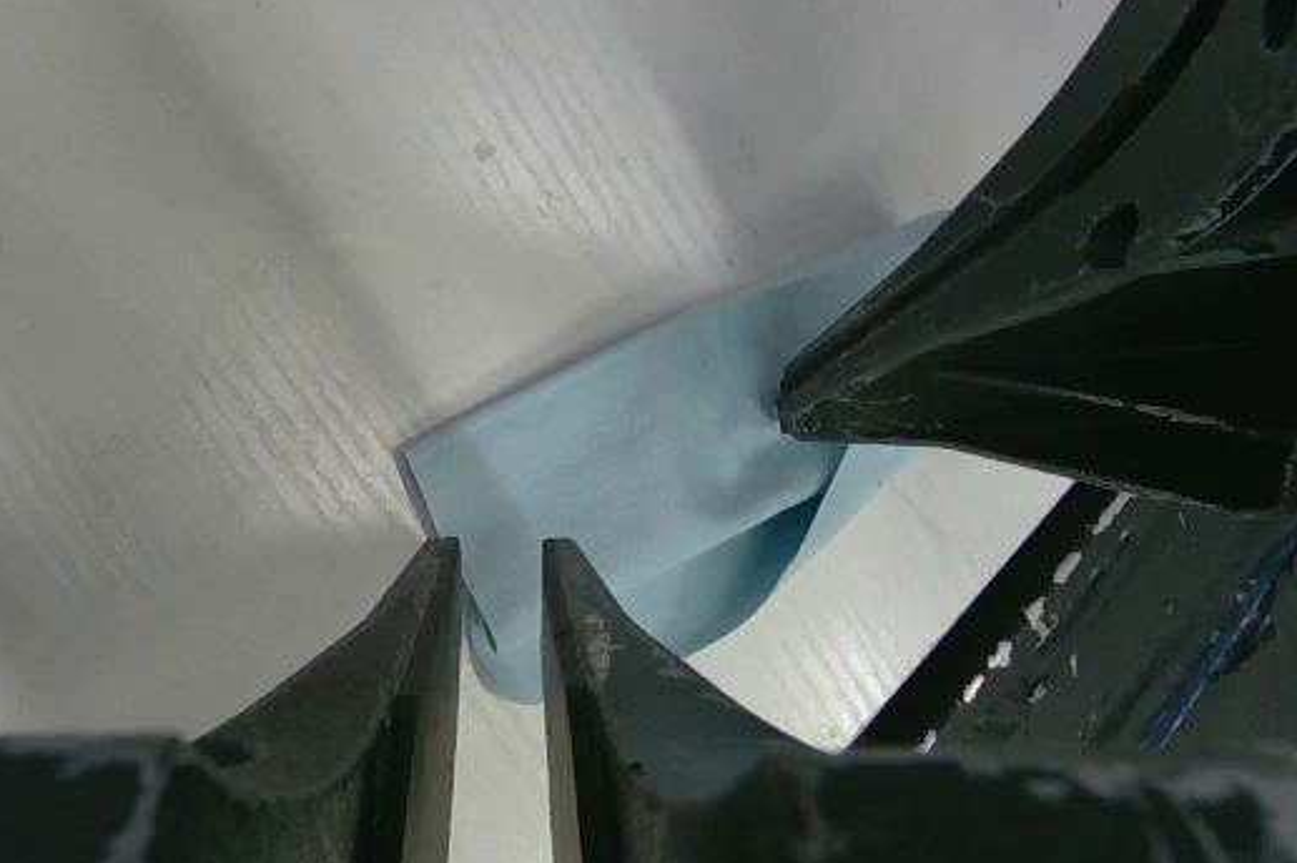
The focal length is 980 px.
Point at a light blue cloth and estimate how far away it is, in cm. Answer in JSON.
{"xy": [651, 457], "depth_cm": 18.8}
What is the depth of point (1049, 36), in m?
0.257
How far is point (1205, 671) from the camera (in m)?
0.275
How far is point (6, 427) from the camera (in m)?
0.143
